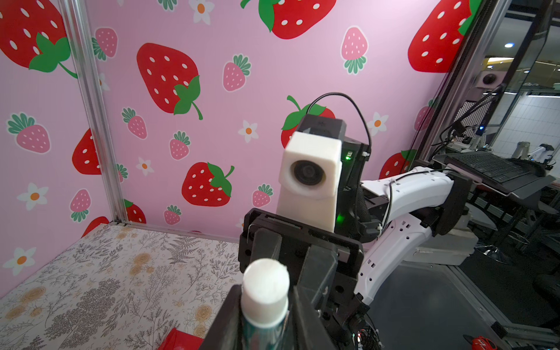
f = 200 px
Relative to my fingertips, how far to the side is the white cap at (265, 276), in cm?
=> left 0.3 cm
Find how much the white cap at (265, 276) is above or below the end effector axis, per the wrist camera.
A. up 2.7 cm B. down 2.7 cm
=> A. up 2.7 cm
